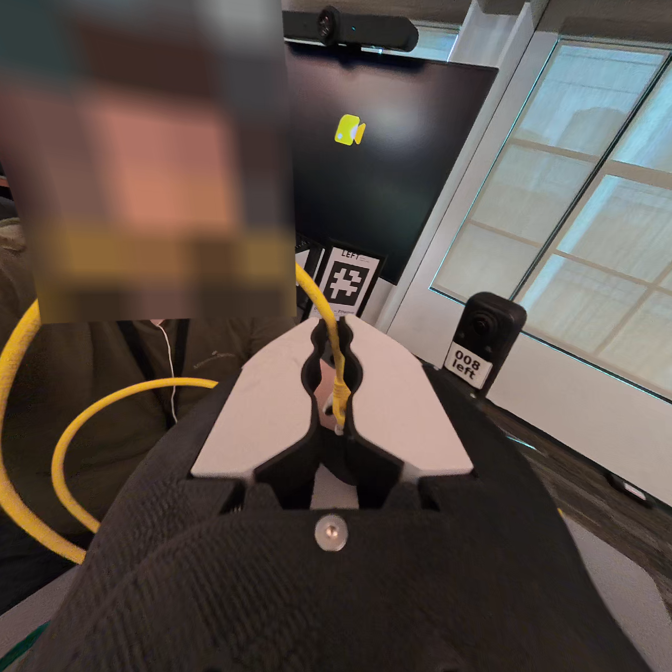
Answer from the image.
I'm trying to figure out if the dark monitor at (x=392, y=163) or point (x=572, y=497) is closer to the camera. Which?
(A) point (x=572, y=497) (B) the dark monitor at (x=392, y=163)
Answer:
B
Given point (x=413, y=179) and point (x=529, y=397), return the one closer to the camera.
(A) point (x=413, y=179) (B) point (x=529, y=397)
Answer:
A
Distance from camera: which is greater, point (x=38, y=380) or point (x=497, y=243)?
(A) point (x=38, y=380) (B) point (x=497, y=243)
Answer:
B
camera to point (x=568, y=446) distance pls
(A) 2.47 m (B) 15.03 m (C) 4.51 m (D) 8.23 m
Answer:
A
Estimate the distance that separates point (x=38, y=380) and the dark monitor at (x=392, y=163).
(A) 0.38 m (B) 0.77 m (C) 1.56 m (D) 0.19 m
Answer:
C
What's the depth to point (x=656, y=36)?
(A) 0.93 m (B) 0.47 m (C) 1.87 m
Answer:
C
